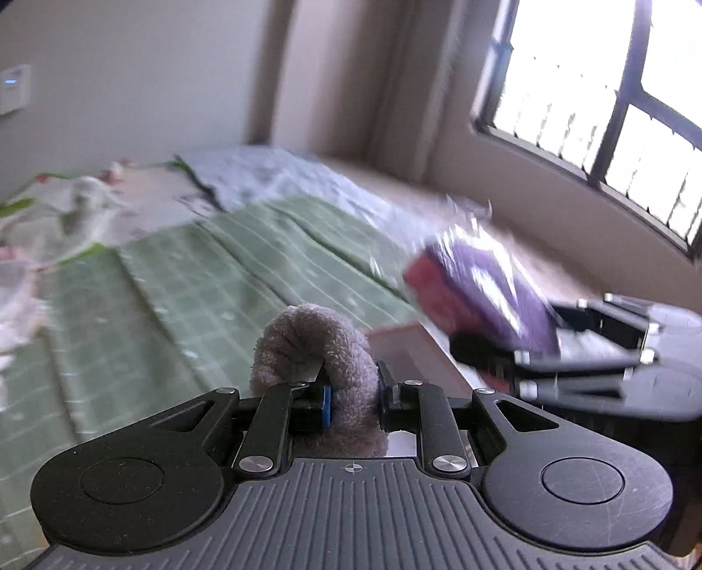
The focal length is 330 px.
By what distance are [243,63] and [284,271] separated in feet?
3.581

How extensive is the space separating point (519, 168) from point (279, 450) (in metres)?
1.677

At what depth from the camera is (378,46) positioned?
1.448 metres

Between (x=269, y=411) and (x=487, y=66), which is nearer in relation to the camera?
(x=269, y=411)

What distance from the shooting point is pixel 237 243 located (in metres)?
0.642

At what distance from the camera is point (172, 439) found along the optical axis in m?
0.060

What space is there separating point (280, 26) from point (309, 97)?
392mm

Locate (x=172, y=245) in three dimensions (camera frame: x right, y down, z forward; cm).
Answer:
(-36.4, -8.9, 59.5)

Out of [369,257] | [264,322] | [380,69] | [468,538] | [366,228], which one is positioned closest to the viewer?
[468,538]

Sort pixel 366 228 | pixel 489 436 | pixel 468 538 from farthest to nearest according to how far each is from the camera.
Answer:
pixel 366 228, pixel 489 436, pixel 468 538

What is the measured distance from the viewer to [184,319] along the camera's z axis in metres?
0.453

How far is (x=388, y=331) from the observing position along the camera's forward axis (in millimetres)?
438

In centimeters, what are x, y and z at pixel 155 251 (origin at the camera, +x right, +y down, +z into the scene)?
(-38.9, -7.4, 56.7)

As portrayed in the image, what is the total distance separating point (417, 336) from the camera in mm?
451

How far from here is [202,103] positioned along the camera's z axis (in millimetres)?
1085

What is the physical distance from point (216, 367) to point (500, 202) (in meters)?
1.543

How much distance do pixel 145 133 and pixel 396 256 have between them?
1.068 meters

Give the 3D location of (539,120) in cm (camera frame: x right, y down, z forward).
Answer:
(92.0, -82.3, 126.2)

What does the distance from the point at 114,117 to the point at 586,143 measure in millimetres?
2001

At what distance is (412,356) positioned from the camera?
44.9 cm

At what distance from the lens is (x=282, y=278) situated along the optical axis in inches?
22.77

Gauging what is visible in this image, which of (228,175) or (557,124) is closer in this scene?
(228,175)

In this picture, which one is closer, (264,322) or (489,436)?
(489,436)
